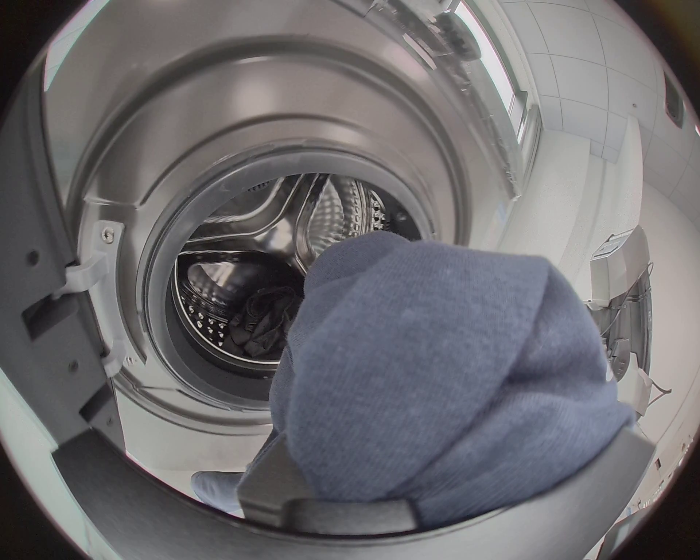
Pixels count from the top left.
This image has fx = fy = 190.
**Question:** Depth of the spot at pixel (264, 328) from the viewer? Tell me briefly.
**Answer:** About 31.2 cm from the camera.

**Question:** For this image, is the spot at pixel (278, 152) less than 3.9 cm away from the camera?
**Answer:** No.

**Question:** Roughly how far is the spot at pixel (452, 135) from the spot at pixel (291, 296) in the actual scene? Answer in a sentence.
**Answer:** That's roughly 35.5 cm.

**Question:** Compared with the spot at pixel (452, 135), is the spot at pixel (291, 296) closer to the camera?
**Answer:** No.

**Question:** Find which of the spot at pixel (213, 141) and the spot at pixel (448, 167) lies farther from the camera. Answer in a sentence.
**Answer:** The spot at pixel (448, 167) is the more distant one.

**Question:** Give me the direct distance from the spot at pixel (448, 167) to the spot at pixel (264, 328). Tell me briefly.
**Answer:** About 35.7 cm apart.

